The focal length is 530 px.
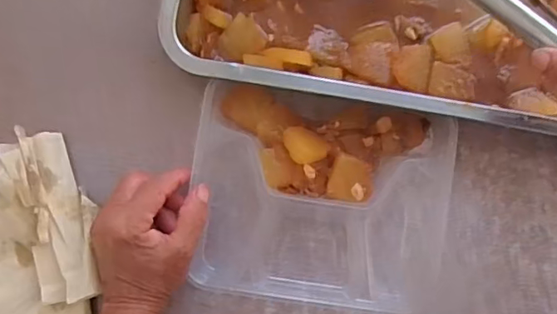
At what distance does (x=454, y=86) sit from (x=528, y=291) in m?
0.190

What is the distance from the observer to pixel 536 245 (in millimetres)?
449

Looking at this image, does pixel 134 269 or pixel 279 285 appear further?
pixel 279 285

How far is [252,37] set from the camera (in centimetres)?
46.9

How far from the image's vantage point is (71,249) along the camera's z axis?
43.3 cm

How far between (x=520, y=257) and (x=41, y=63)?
0.450 m

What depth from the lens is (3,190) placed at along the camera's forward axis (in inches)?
17.13

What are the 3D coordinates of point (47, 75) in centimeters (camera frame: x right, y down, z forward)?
(-19.8, -6.9, 48.2)

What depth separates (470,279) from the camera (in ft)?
1.461

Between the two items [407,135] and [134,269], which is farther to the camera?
[407,135]

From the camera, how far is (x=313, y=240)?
1.489 ft

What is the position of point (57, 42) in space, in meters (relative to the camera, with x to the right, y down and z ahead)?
(-0.192, -0.099, 0.488)

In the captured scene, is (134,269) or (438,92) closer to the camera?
(134,269)

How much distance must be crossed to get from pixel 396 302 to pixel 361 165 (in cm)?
12.3

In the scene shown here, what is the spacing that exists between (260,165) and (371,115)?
106mm

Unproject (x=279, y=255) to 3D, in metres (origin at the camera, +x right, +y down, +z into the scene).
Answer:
(0.002, 0.085, 0.451)

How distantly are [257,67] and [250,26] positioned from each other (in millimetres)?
50

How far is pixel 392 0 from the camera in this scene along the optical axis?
478 mm

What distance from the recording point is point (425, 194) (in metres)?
0.451

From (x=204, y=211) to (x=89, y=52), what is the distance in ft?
0.601

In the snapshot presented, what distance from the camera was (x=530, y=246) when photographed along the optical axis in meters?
0.449
